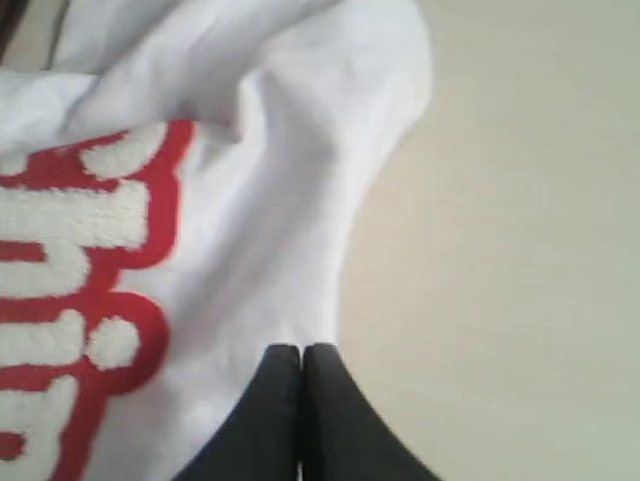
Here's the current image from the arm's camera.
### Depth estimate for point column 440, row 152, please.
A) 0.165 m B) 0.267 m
B) 0.267 m

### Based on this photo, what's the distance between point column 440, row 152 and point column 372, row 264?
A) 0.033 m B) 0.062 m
B) 0.062 m

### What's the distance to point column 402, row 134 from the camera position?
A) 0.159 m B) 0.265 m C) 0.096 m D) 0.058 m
B) 0.265 m

